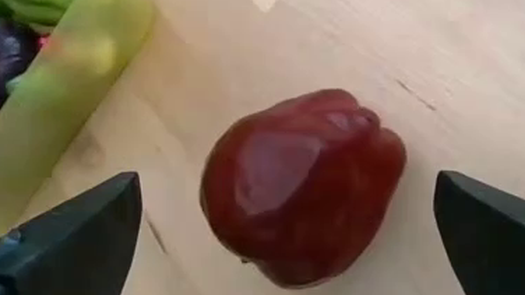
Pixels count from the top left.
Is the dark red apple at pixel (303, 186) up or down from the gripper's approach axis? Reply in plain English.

Shift down.

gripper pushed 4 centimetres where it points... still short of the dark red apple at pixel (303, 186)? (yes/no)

Yes

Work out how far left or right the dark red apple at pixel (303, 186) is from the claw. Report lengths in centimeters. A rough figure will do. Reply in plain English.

That's 1 centimetre right.

